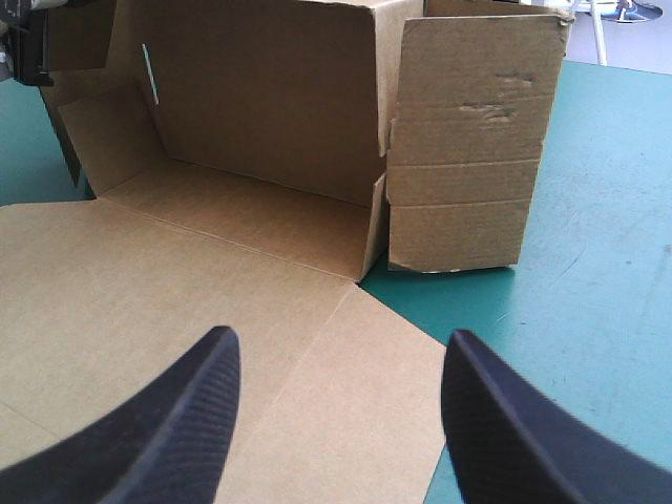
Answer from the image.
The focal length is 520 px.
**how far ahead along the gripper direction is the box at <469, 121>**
9.1 in

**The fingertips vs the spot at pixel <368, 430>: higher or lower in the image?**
higher

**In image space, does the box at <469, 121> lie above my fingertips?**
yes

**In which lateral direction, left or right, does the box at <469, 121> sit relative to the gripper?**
right

